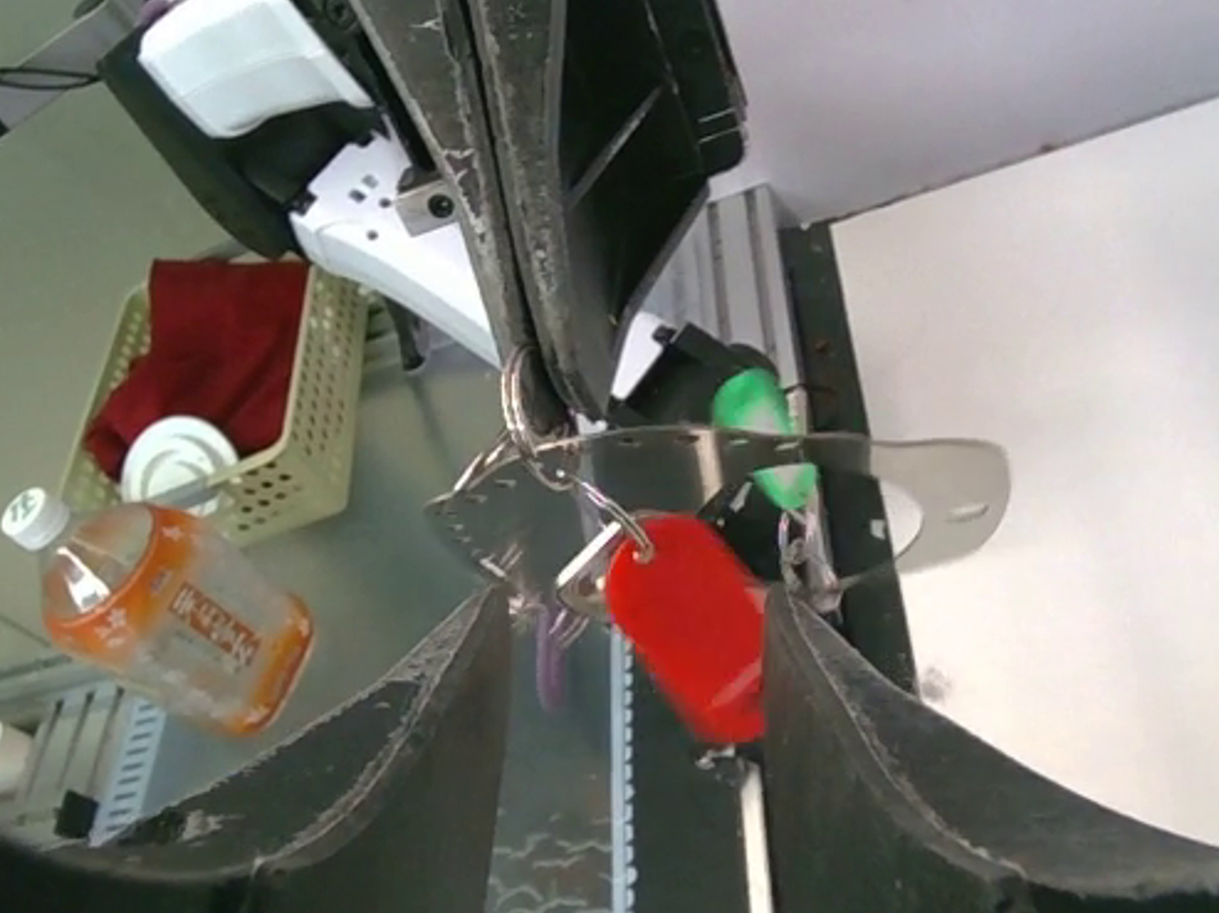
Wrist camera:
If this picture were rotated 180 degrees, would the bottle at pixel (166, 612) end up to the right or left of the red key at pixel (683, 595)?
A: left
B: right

B

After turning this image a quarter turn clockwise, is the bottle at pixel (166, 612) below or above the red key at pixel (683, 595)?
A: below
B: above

B

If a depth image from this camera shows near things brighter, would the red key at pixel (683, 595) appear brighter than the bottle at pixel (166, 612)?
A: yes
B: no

A

